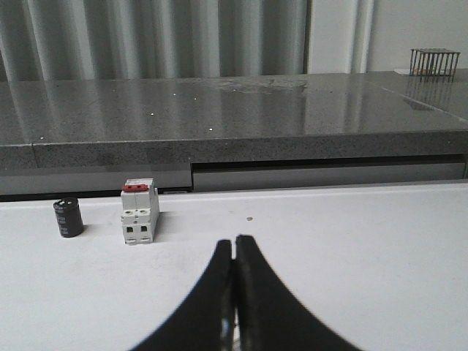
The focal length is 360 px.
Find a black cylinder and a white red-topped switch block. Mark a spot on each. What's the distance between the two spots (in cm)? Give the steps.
Black cylinder: at (67, 212), depth ≈ 46.6 cm
White red-topped switch block: at (139, 195), depth ≈ 45.2 cm
Offset in the image plane ≈ 9.7 cm
Depth offset = 46.6 - 45.2 = 1.4 cm
Distance = √(offset in the image plane² + depth offset²) = √(9.7² + 1.4²) = 9.8 cm
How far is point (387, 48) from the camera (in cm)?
109.5
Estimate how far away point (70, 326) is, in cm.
34.0
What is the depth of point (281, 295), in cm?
7.9
